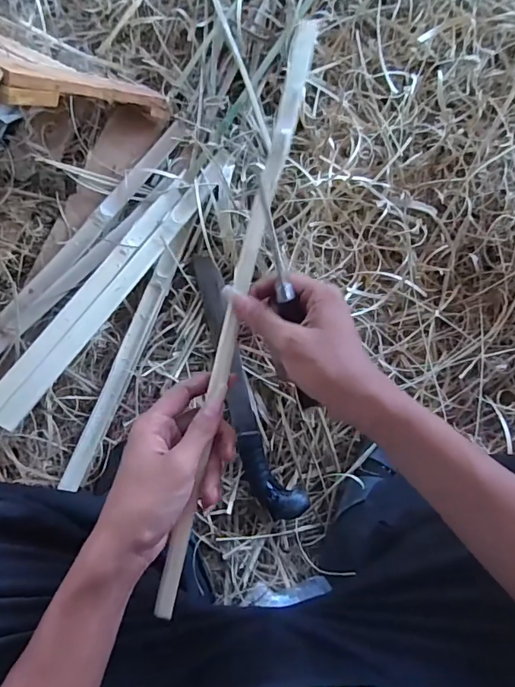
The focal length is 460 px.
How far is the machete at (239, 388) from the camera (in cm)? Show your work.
Edge pixels: (192, 258), (294, 519)
True size: about 39.2 cm
Size in the image = sqrt((294 - 192)^2 + (519 - 258)^2) = 280 px
Distance from the camera = focal length * true size / size in the image = 460 * 39.2 / 280 = 64.4 cm
